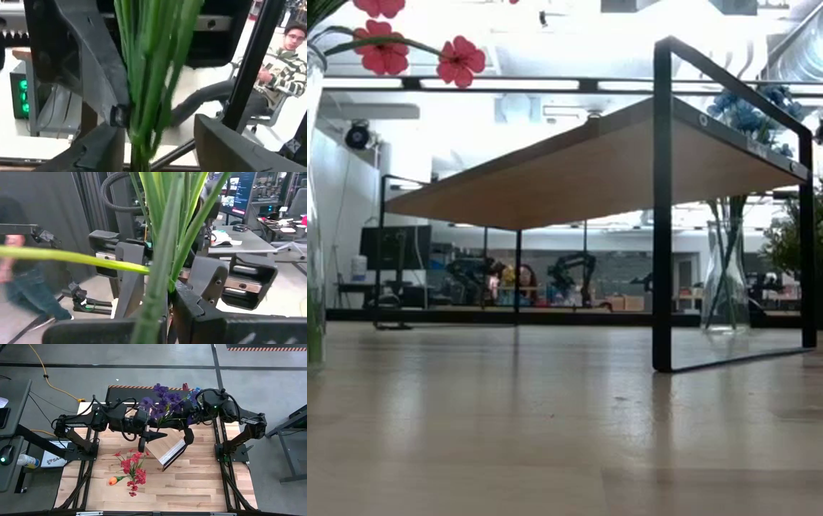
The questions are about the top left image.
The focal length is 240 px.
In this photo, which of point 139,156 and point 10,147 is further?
point 10,147

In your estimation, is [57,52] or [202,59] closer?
[57,52]

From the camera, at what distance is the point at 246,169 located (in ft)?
0.223

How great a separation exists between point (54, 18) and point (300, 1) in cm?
445.9

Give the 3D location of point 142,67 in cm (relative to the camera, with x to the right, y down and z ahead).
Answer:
(-0.4, -0.6, 7.9)

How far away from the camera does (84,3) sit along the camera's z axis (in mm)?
106

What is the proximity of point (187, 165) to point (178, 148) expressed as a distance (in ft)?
0.500

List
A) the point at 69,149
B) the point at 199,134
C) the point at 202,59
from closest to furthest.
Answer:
1. the point at 69,149
2. the point at 199,134
3. the point at 202,59

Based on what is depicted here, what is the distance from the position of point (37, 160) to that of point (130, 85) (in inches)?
28.57

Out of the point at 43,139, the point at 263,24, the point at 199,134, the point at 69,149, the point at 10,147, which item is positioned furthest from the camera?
the point at 43,139

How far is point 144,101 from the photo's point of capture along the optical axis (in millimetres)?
80

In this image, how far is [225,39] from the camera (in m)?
0.168

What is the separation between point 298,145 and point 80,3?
858 mm

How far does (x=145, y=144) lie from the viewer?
0.275 feet

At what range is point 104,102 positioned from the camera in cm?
8.5

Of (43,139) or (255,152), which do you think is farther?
(43,139)

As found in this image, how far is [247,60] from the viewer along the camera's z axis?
560mm

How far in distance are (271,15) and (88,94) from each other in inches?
20.51

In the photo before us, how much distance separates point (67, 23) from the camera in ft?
0.319

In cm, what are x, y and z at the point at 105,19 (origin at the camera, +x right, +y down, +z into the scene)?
(-2.7, -3.7, 13.2)

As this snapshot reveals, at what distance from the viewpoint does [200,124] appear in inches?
4.06

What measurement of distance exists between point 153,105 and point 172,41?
23mm

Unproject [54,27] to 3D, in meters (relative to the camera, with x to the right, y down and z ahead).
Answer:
(-0.048, -0.029, 0.112)
